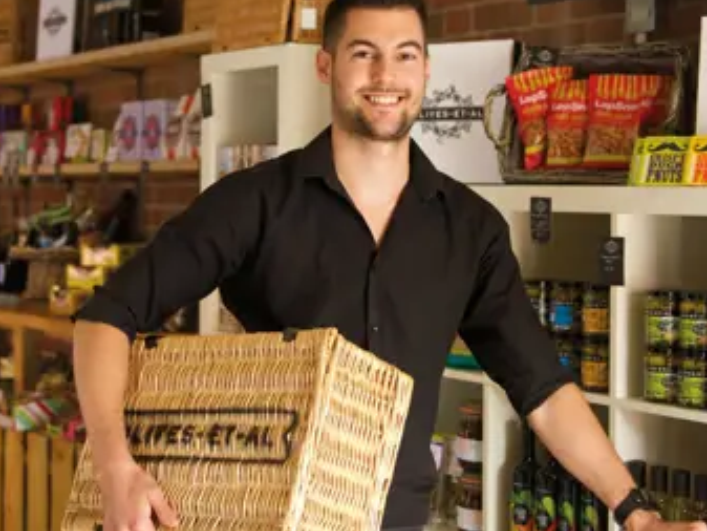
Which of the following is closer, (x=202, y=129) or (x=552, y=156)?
(x=552, y=156)

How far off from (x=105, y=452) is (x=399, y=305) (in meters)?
0.53

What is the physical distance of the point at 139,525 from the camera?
177 cm

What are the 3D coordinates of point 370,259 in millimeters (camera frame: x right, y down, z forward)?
(25, -10, 2138)

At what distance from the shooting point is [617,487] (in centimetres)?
216

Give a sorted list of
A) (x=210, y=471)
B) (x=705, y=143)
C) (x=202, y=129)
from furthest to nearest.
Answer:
1. (x=202, y=129)
2. (x=705, y=143)
3. (x=210, y=471)

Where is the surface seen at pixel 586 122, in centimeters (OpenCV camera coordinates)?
(49, -30, 301)

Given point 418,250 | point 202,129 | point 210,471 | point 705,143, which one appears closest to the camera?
point 210,471

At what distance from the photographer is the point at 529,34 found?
3698 millimetres

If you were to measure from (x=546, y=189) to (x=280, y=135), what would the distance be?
107cm

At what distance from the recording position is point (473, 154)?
340 centimetres

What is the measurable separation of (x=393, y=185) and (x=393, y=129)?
5.4 inches

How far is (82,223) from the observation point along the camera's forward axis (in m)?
5.33

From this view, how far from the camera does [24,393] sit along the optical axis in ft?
16.0

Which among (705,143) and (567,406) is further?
(705,143)

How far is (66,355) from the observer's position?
17.5 ft

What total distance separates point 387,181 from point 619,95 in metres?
0.95

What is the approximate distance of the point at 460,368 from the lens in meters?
3.27

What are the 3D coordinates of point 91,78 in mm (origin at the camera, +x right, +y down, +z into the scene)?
(-1072, -763, 5791)

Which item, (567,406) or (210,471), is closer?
(210,471)

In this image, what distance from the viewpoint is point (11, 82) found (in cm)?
610

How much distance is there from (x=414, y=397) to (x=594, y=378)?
35.4 inches

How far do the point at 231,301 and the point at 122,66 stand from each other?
10.7ft
